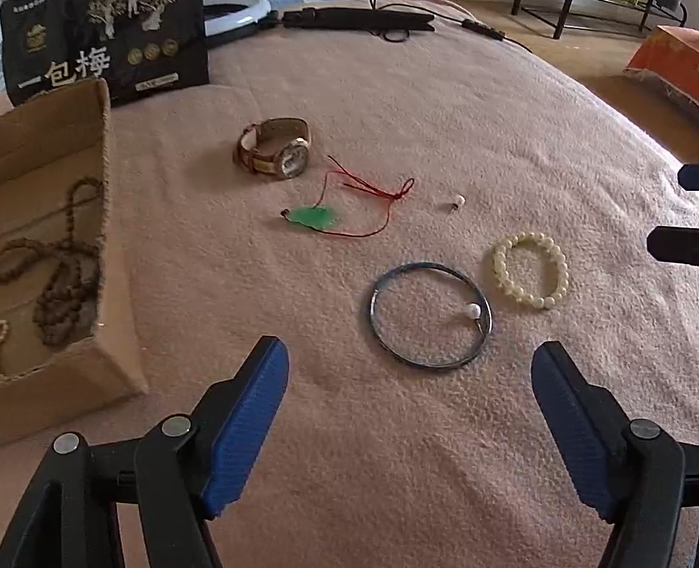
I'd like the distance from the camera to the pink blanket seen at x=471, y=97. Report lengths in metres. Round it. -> 0.38 m.
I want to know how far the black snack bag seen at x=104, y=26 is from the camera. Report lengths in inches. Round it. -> 12 in.
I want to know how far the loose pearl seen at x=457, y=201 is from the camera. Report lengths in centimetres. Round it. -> 28 cm.
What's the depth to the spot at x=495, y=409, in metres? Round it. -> 0.20 m.
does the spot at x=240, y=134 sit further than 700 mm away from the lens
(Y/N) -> N.
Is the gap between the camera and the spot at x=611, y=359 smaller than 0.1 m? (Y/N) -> N.
